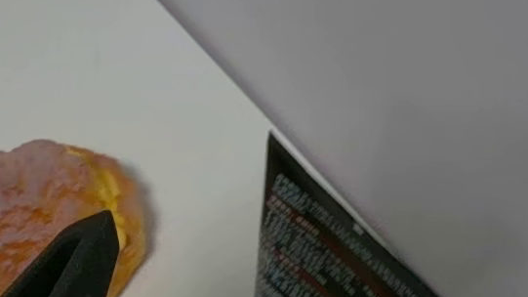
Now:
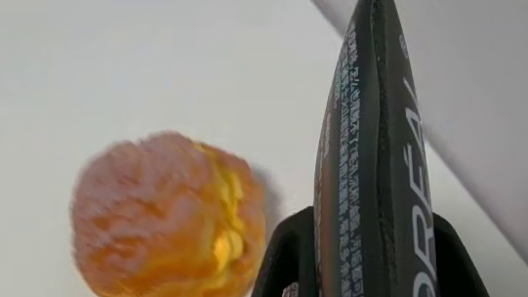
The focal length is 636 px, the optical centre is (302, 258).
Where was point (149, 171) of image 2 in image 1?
[31, 180]
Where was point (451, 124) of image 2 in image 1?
[296, 111]
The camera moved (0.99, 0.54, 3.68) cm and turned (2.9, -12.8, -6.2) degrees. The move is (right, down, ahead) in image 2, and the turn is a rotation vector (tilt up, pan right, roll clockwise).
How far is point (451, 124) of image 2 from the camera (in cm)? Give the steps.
In image 1: (296, 111)
Lens distortion: small
Without the rotation = (296, 111) rotated by (-2.9, 12.8, 6.2) degrees = (454, 149)
Parallax in y = 149 − 124 = 25 px
Pixels from centre = 149 − 258 = -109 px
Depth = (focal length × move down − pixels from centre × move ahead) ÷ parallax = (636 × 0.54 − (-109) × 3.68) ÷ 25 = (343.44 − (-401.12)) ÷ 25 = 744.56 ÷ 25 = 29.8 cm
